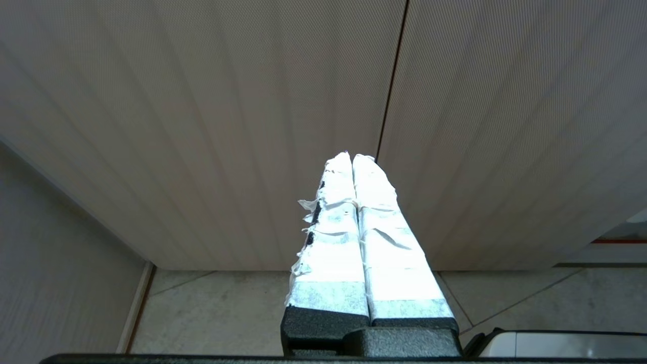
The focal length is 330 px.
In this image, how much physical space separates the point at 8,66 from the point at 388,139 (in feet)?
1.18

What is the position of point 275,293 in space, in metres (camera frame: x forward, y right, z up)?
(0.734, -0.110, -0.241)

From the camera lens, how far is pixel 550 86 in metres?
0.30

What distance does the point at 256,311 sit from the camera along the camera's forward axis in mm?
711

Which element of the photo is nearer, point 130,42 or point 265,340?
point 130,42

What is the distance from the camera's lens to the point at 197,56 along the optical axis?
273 millimetres

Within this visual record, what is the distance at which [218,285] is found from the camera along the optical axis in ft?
2.43

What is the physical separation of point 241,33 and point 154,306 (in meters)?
0.67

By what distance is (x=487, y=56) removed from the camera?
27.2cm

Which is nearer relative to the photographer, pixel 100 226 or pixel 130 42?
pixel 130 42

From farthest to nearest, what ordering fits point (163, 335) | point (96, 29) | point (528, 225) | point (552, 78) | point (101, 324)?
point (163, 335), point (101, 324), point (528, 225), point (552, 78), point (96, 29)

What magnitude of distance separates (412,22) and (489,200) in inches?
12.29

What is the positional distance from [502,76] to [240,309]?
0.66 m

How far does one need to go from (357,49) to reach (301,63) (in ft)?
0.16

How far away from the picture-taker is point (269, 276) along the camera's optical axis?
2.485 feet

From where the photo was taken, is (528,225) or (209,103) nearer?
(209,103)

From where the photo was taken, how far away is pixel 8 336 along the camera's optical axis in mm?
427

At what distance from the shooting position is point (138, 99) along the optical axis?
0.31 metres

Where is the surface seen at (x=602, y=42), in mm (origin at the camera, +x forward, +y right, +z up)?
(263, 225, 117)

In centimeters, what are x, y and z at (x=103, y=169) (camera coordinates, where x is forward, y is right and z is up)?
(40.6, -27.8, 2.2)

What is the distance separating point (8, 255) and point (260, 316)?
438mm

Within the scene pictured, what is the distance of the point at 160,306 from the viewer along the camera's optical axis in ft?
2.34

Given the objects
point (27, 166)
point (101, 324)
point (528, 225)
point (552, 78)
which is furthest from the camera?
point (101, 324)
